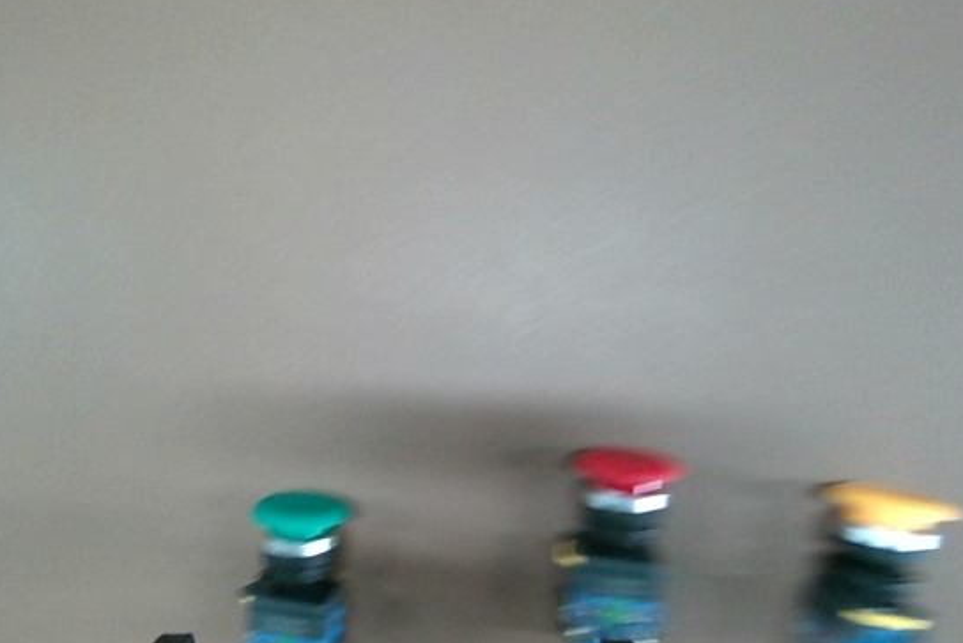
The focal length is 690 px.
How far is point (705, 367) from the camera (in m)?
0.28
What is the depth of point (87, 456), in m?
0.31
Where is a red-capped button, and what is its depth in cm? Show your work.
Pixel: (622, 546)
Opposite edges: (557, 545), (661, 559)
Apparent size = √((661 - 557)² + (559 - 545)²) = 105 px
Actual size ≈ 4.1 cm
Distance = focal length × actual size / apparent size = 690 × 4.1 / 105 = 26.9 cm
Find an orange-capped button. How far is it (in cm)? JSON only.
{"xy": [877, 581], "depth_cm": 25.6}
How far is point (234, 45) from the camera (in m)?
0.29
